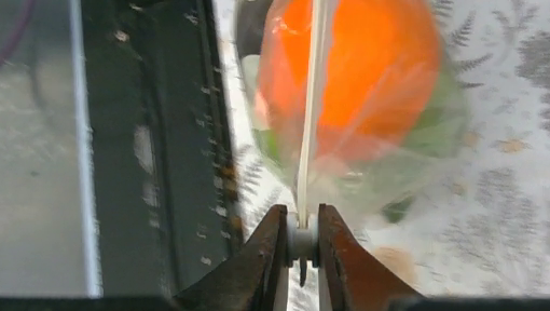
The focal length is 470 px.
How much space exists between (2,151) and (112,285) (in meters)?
0.179

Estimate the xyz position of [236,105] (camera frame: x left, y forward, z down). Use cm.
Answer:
(3.4, 42.8, -4.6)

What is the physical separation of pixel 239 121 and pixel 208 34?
9.6 cm

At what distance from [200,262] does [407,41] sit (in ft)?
0.964

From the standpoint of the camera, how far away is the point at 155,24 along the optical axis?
465 millimetres

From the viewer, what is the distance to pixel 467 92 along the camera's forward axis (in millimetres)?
383

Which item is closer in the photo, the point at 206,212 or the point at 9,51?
the point at 206,212

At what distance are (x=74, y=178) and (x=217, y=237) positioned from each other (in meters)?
0.150

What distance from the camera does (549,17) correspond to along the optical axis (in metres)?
0.382

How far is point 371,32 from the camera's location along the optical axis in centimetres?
16.0

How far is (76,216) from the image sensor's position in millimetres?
435

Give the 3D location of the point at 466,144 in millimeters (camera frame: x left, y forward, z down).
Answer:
(-158, 374, -9)

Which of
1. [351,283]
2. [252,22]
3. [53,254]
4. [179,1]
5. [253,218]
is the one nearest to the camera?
[351,283]

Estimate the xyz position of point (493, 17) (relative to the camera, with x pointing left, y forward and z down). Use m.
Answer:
(-0.191, 0.393, -0.120)

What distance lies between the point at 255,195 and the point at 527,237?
0.222 m

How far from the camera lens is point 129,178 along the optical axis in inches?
16.97

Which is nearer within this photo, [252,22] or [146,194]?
[252,22]

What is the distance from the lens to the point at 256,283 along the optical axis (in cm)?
8.3

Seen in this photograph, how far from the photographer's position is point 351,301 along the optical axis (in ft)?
0.237

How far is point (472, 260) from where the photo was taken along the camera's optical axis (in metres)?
0.353

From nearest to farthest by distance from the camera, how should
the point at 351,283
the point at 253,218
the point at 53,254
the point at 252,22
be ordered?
the point at 351,283
the point at 252,22
the point at 253,218
the point at 53,254

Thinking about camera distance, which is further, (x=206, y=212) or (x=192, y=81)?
(x=192, y=81)
